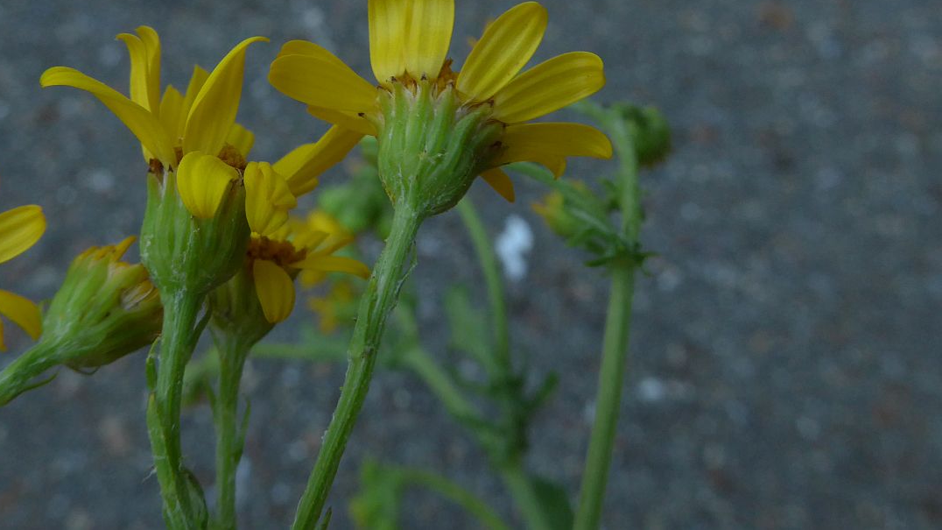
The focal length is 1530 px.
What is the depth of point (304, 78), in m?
0.088
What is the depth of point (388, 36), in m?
0.093
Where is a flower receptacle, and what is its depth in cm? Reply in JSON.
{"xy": [432, 146], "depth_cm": 9.1}
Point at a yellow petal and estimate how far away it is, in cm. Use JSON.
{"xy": [119, 110], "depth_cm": 8.5}
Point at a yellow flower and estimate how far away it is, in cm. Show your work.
Position in the image: (471, 88)
Endpoints: (285, 45), (607, 139)
Apparent span = √((607 − 285)² + (139 − 45)²) = 335 px
True span ≈ 2.0 cm
Distance = focal length × true span / apparent span = 1530 × 2.0 / 335 = 9.1 cm
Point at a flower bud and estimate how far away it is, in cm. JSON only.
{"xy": [101, 309], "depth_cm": 9.5}
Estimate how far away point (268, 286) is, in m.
0.093
